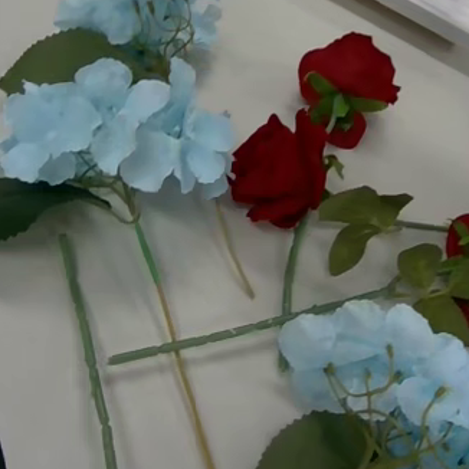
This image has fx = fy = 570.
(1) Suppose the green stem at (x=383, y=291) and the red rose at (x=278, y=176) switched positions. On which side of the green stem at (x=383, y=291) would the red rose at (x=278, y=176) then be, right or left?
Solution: Right.
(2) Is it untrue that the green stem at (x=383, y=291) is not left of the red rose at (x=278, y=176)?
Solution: No.
